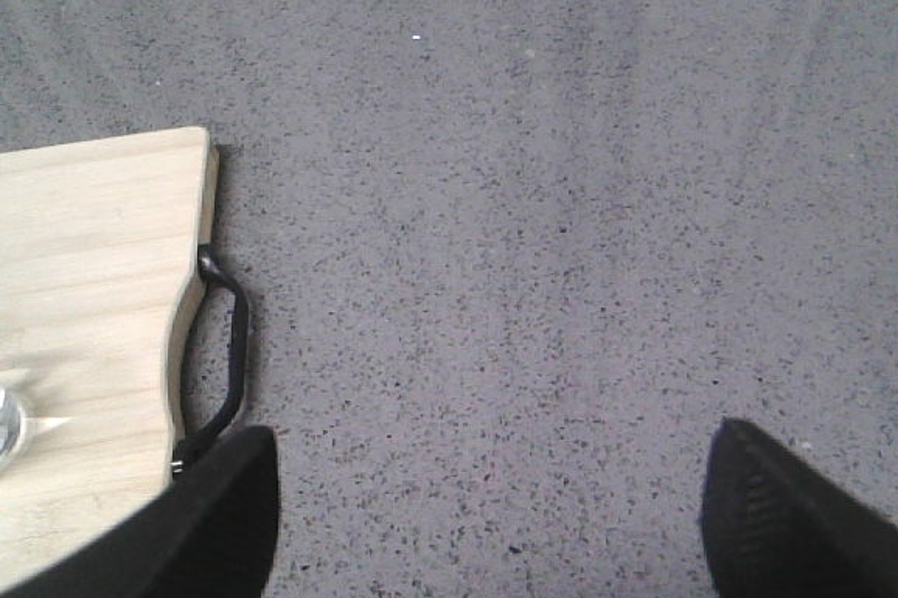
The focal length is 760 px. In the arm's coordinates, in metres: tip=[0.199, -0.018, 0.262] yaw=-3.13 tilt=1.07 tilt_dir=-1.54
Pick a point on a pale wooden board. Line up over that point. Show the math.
Pale wooden board: pixel (104, 219)
Where the gripper would land: below the picture
Offset right in the picture ≈ -0.185 m
Offset up in the picture ≈ 0.196 m
Picture right, in the arm's axes = (cos(yaw), sin(yaw)) = (cos(-3.13), sin(-3.13)) = (-1.000, -0.012)
Picture up, in the arm's axes = (-sin(yaw), cos(yaw)) = (0.012, -1.000)
Move = offset right · picture right + offset up · picture up = -0.185 · (-1.000, -0.012) + 0.196 · (0.012, -1.000) = (0.187, -0.194) m
Target = tip + move = (0.199, -0.018) + (0.187, -0.194) = (0.386, -0.212) m
Distance to move = √(0.187² + (-0.194)²) = 0.269 m
Already lined up (within 0.02 m)? 0.269 ≥ 0.02, so no
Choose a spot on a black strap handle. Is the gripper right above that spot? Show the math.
Black strap handle: pixel (191, 448)
Where the gripper would land: below the picture
Offset right in the picture ≈ -0.119 m
Offset up in the picture ≈ 0.081 m
Picture right, in the arm's axes = (cos(yaw), sin(yaw)) = (cos(-3.13), sin(-3.13)) = (-1.000, -0.012)
Picture up, in the arm's axes = (-sin(yaw), cos(yaw)) = (0.012, -1.000)
Move = offset right · picture right + offset up · picture up = -0.119 · (-1.000, -0.012) + 0.081 · (0.012, -1.000) = (0.120, -0.080) m
Target = tip + move = (0.199, -0.018) + (0.120, -0.080) = (0.319, -0.098) m
Distance to move = √(0.120² + (-0.080)²) = 0.144 m
Lined up (within 0.02 m)? 0.144 ≥ 0.02, so no
